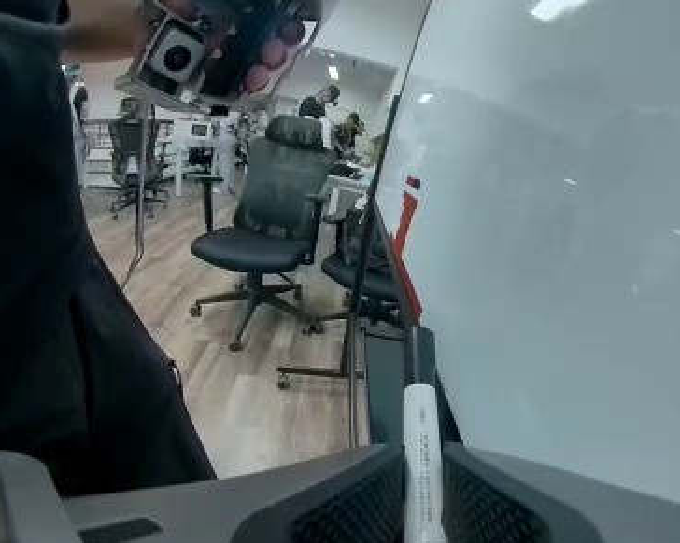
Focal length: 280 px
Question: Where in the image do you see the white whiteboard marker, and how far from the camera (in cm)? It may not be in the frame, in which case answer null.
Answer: (x=421, y=502), 8.0 centimeters

